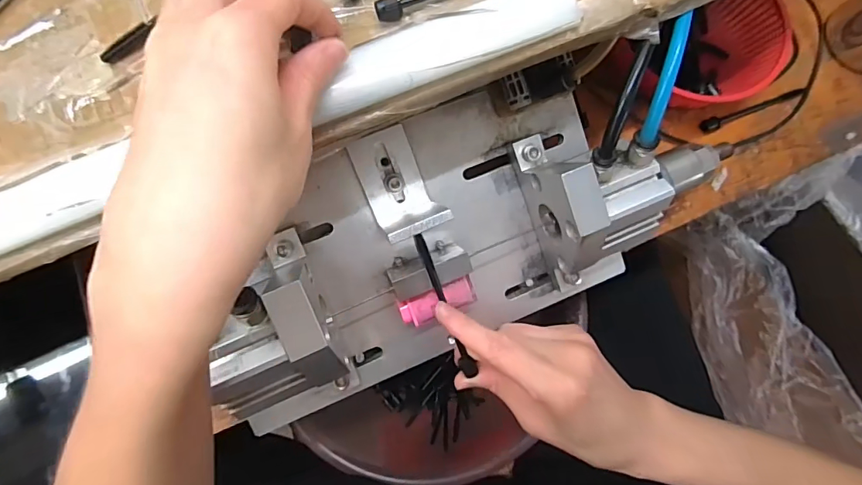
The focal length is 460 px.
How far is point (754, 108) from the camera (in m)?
0.371
